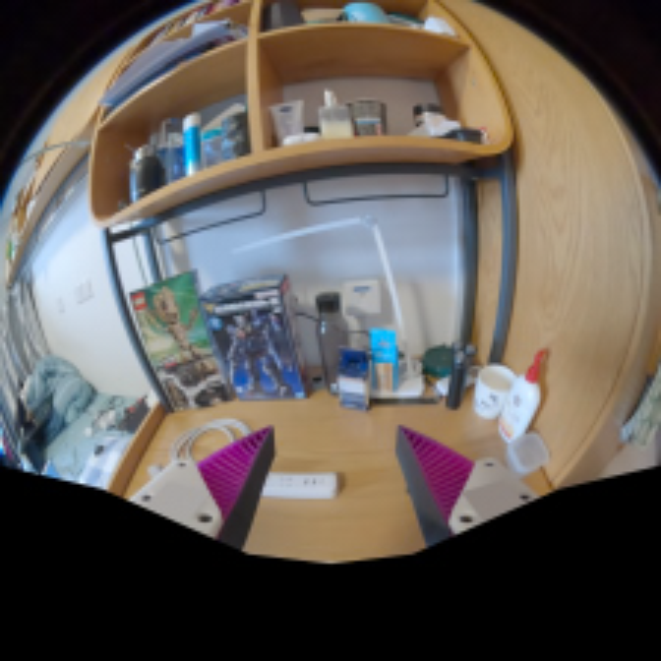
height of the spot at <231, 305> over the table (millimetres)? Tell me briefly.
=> Its height is 277mm.
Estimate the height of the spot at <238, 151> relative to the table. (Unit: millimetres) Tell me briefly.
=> Its height is 563mm.
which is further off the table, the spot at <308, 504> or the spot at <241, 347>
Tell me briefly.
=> It's the spot at <241, 347>.
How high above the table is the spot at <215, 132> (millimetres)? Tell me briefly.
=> Its height is 637mm.
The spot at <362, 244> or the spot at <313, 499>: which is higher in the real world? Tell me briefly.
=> The spot at <362, 244> is higher.
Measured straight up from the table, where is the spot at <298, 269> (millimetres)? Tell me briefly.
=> It's 287mm up.
